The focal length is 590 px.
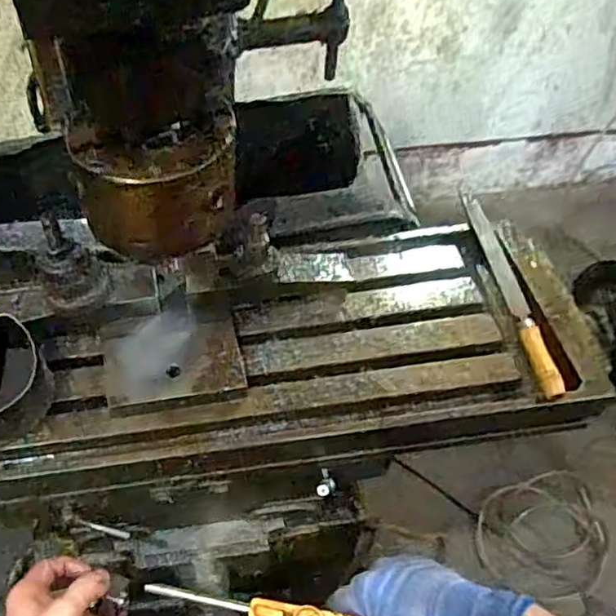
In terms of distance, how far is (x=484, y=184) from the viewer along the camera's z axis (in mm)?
2166

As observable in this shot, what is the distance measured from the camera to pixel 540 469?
149.1cm

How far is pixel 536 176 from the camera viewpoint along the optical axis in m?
2.224

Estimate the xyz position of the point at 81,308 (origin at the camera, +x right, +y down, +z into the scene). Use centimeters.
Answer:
(-21.3, 0.0, 53.7)

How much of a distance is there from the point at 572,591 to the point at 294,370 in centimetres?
114.4

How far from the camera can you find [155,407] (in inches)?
20.65

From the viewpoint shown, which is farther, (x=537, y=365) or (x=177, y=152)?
(x=537, y=365)

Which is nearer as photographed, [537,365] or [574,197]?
[537,365]

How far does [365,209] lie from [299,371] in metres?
0.225

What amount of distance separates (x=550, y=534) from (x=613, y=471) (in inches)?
9.85

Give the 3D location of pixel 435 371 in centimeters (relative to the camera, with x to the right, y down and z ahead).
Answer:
(11.3, 6.5, 59.1)

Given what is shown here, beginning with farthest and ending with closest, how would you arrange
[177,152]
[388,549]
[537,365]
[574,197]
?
1. [574,197]
2. [388,549]
3. [537,365]
4. [177,152]

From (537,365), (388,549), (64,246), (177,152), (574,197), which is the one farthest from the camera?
(574,197)

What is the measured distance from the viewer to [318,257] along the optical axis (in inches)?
24.22

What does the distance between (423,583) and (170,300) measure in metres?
0.352

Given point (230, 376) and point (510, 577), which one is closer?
point (230, 376)

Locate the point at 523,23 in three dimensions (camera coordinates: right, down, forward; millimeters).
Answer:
(509, -685, 1820)

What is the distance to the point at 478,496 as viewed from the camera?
4.749 ft

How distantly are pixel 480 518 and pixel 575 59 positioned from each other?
126.7 centimetres

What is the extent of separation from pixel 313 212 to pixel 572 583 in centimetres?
115.3

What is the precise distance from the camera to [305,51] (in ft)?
5.864

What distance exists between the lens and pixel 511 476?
1.478 m

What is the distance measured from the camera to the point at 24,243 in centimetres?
63.1
